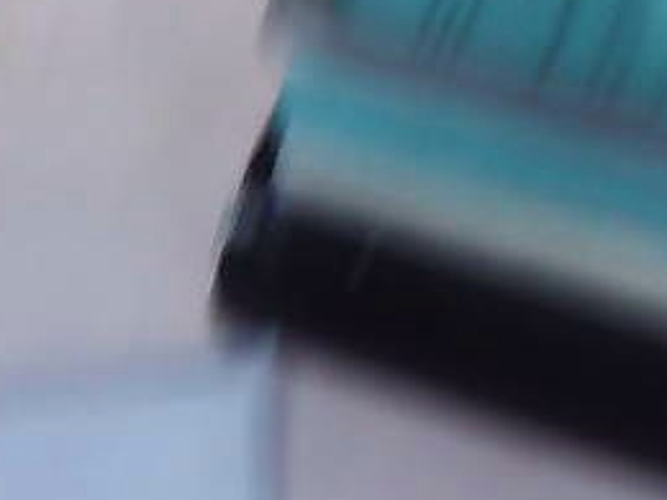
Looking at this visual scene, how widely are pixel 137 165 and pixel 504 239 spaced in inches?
7.25

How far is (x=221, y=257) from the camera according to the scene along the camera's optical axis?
439 millimetres

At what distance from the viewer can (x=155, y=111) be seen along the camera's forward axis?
52.5cm

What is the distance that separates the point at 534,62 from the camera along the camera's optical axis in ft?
1.28

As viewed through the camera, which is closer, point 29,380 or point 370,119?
point 370,119

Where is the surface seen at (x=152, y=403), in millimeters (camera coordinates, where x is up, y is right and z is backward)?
(-59, -69, -452)

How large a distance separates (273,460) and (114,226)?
0.13m

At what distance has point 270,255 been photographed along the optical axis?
428mm

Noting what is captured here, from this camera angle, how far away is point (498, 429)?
43.0 centimetres

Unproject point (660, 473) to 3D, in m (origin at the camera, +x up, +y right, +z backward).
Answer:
(-0.079, 0.116, -0.407)

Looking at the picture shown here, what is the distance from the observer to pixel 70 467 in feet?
1.45

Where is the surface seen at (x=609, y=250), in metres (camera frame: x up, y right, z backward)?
(0.000, 0.092, -0.385)

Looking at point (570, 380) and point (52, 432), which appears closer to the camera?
point (570, 380)

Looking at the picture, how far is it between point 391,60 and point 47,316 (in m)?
0.18

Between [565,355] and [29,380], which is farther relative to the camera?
[29,380]

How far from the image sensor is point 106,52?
0.55 m

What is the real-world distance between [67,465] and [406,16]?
207 millimetres

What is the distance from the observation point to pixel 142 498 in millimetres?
433

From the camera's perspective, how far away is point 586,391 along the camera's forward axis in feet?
1.32

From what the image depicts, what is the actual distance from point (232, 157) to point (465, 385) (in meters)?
0.15

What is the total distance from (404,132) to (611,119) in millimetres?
69
